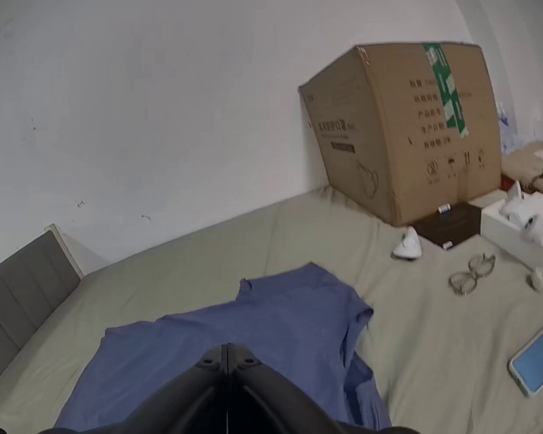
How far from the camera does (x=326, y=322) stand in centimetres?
40.3

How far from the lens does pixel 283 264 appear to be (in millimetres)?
656

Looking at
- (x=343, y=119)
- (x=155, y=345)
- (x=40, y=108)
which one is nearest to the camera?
(x=155, y=345)

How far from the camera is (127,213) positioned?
3.683 ft

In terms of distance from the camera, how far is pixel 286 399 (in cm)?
6.3

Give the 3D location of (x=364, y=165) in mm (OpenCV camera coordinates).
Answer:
(301, -166, 759)

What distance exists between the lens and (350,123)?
0.741 m

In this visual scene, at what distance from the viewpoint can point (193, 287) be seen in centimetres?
67.5

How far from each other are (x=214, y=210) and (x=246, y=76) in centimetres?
66.3

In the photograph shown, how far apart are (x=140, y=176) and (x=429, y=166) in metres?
1.182

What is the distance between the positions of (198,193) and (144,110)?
0.488m

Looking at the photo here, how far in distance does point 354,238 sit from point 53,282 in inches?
54.80

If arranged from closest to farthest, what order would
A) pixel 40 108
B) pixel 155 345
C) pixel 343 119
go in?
pixel 155 345 → pixel 343 119 → pixel 40 108

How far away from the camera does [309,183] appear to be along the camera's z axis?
1225 mm

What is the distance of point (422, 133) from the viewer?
1.913 ft

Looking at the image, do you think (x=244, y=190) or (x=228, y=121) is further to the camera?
(x=244, y=190)

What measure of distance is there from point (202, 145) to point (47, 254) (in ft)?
3.327

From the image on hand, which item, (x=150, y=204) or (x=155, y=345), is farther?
(x=150, y=204)

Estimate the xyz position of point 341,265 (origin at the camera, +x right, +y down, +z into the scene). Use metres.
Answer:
(0.170, 0.112, 0.572)

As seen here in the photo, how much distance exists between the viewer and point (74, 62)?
0.832 meters

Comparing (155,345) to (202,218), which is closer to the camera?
(155,345)

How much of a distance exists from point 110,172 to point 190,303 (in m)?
0.873

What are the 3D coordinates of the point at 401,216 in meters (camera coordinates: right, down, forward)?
(0.373, -0.009, 0.655)
